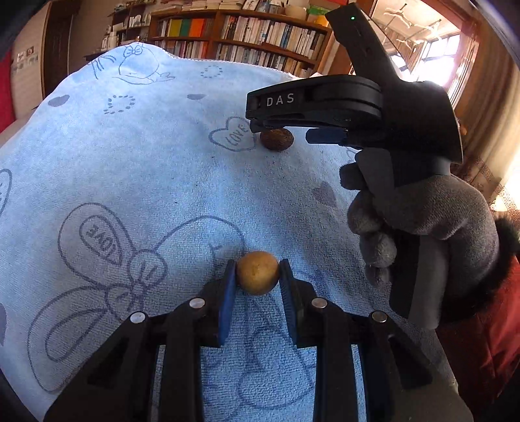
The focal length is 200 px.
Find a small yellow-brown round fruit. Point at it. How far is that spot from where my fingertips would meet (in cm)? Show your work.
Where the fingertips would meet: pixel (257, 266), depth ≈ 13.1 cm
Small yellow-brown round fruit: pixel (257, 268), depth ≈ 10.9 cm
Forward = object depth - fingertip depth = 10.9 - 13.1 = -2.2 cm
Right of the fingertips ≈ 0.0 cm
Down from the fingertips ≈ -0.4 cm
Straight-line distance = √(forward² + right² + down²) = √((-2.2)² + 0.0² + (-0.4)²) = 2.2 cm
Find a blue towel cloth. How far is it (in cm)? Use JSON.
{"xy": [138, 179], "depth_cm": 14.8}
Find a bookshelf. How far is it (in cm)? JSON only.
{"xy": [221, 44], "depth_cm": 107.6}
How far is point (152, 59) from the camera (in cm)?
28.2
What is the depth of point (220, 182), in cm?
17.0
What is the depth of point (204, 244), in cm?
12.9
